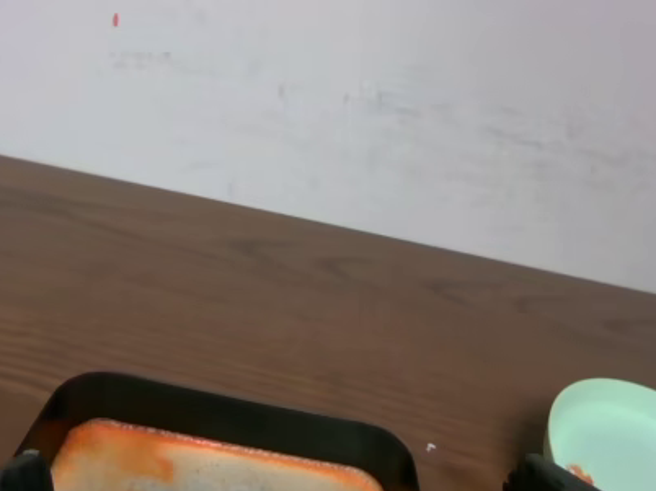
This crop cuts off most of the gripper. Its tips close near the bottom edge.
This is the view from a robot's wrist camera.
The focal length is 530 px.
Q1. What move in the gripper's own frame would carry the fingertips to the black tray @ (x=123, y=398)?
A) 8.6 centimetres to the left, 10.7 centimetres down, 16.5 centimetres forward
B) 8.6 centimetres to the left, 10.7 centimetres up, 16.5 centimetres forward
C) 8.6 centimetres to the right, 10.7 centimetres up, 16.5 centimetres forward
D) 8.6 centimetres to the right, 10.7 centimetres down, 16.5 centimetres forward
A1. A

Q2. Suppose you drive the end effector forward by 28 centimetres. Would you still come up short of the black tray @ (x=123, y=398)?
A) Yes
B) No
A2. B

